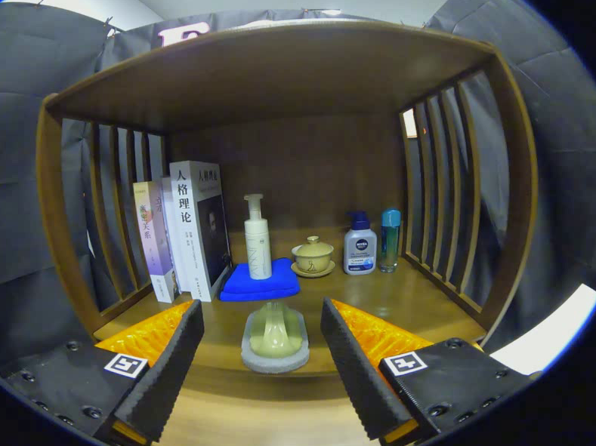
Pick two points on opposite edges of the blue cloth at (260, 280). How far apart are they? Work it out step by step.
Real span ≈ 12.4 cm
Opposite edges: (224, 285), (296, 276)
Apparent span = sqrt((296 - 224)^2 + (285 - 276)^2) = 73 px
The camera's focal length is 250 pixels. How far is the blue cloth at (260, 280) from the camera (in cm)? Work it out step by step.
Depth = focal length * real span / apparent span = 250 * 12.4 / 73 = 42.5 cm
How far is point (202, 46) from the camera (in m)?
0.17
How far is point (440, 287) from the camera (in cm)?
31.1
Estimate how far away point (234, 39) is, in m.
0.17
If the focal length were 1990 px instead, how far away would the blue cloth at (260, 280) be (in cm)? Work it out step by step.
Depth = focal length * real span / apparent span = 1990 * 12.4 / 73 = 338.0 cm
